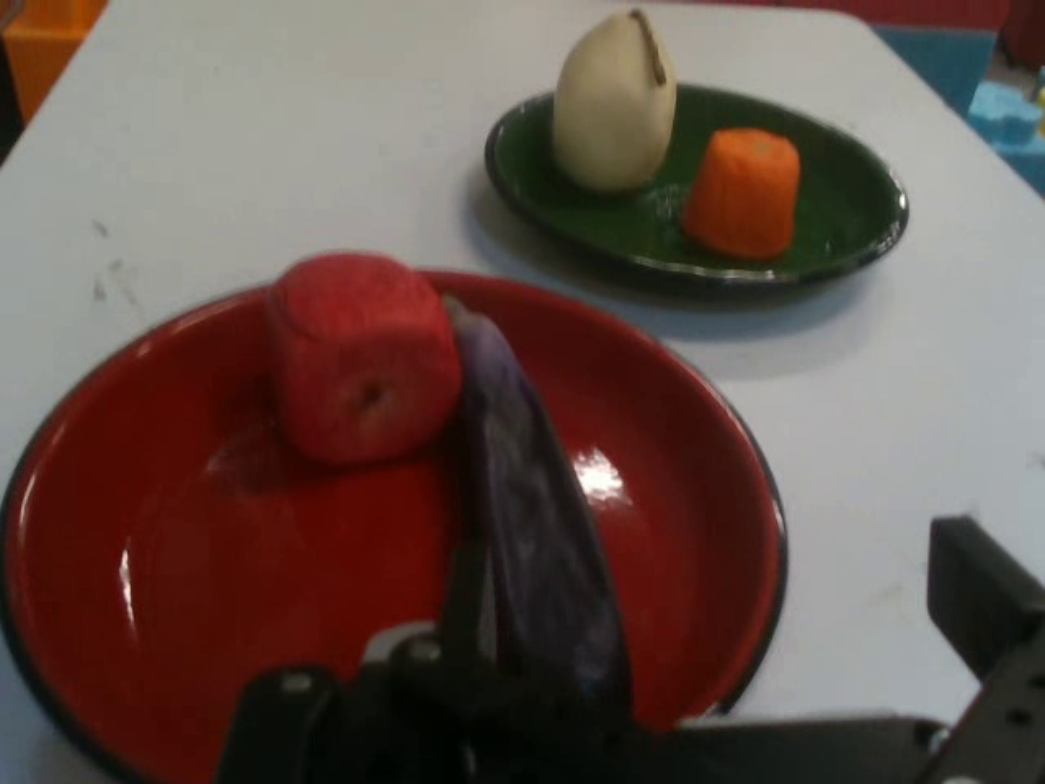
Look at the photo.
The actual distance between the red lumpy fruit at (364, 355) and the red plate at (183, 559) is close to nine centimetres.
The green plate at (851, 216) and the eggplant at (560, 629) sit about thirty-four centimetres from each other.
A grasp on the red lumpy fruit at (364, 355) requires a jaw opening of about six centimetres.
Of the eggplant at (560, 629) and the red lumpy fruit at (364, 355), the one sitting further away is the red lumpy fruit.
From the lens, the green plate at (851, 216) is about fifty-three centimetres away.
